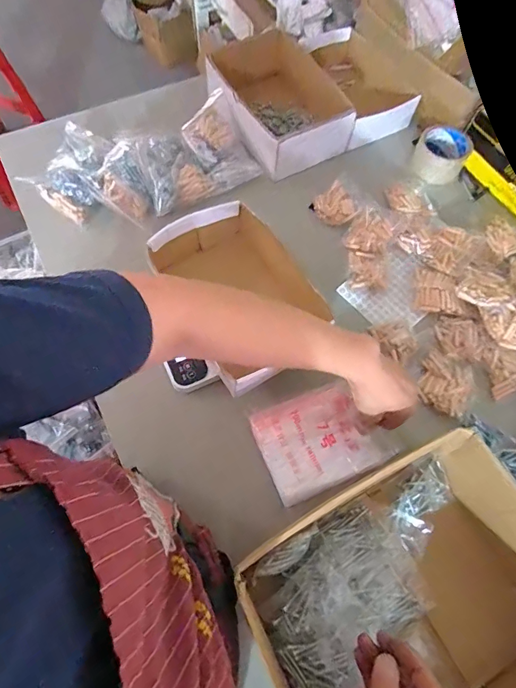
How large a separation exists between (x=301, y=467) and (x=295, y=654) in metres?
0.197

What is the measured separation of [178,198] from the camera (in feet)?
2.250

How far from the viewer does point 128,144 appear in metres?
0.703

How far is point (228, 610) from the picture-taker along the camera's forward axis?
41.1 centimetres

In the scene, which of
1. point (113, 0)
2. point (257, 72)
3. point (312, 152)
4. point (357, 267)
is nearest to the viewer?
point (357, 267)

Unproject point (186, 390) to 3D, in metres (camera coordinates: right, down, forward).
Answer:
(-0.101, 0.065, 0.583)

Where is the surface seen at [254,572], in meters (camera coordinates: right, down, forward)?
(-0.004, 0.240, 0.434)

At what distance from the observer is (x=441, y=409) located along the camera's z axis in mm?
580

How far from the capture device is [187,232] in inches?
23.51

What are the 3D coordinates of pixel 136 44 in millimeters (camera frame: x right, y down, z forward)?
(-618, -1523, 2106)

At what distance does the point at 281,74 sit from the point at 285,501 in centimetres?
80.8

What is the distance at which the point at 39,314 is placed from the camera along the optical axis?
9.04 inches

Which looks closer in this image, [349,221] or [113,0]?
[349,221]

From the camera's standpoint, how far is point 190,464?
0.563 m

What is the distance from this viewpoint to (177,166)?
689 mm

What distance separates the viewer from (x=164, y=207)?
68.7 cm

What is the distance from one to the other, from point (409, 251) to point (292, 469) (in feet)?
1.318

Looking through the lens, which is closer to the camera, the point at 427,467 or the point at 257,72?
the point at 427,467

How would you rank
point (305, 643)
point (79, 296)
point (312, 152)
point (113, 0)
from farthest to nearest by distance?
point (113, 0), point (312, 152), point (305, 643), point (79, 296)

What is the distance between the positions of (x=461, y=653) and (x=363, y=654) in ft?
0.795

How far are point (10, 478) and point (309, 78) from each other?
90.7 cm

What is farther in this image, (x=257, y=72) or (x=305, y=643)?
(x=257, y=72)

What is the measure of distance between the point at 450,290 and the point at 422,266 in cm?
6.7
